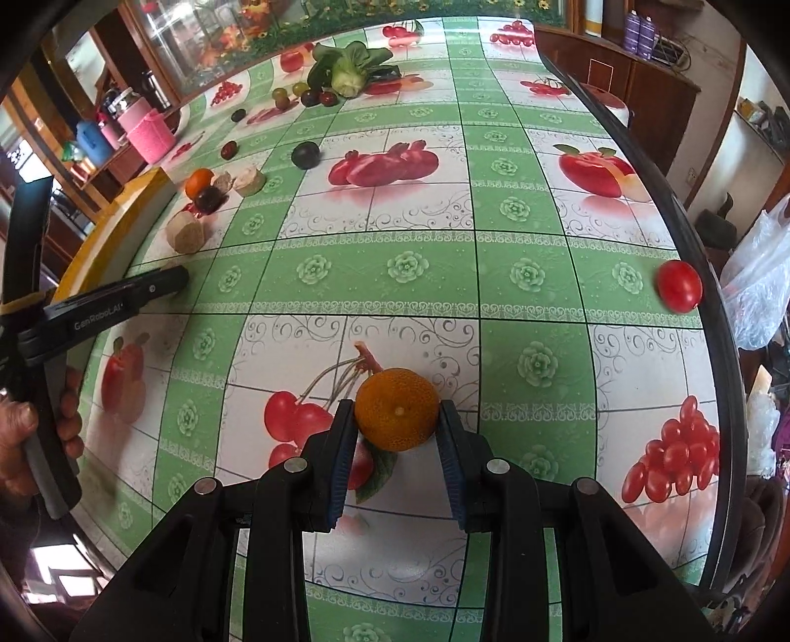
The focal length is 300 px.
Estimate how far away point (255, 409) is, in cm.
14.5
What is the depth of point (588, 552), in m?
0.042
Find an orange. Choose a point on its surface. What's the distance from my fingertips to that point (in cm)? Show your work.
Where the fingertips would meet: pixel (395, 413), depth: about 12.9 cm
Orange: pixel (396, 409), depth: about 10.3 cm
Forward = object depth - fingertip depth = 10.3 - 12.9 = -2.6 cm
Right of the fingertips: about 0.0 cm
Down from the fingertips: about -0.9 cm
Distance = sqrt(forward^2 + right^2 + down^2) = sqrt((-2.6)^2 + 0.0^2 + (-0.9)^2) = 2.8 cm
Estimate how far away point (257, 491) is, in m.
0.064
